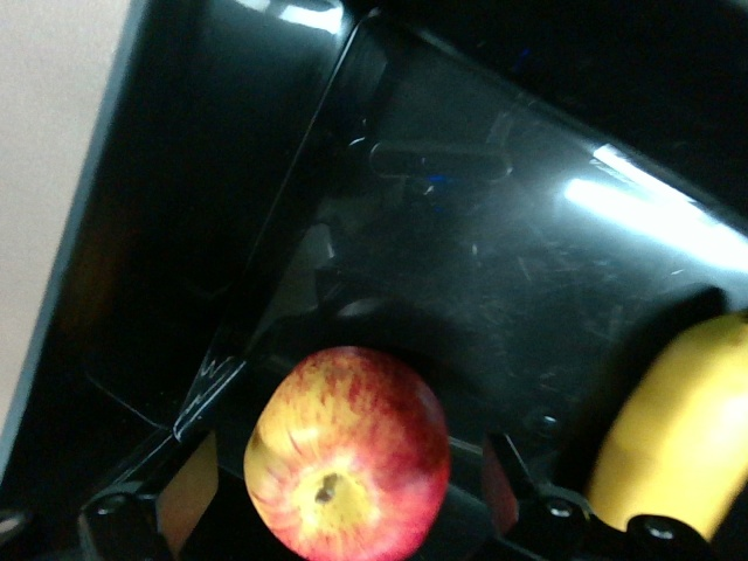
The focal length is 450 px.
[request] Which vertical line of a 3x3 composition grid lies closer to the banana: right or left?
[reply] right
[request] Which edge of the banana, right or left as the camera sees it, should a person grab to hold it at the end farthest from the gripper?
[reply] right
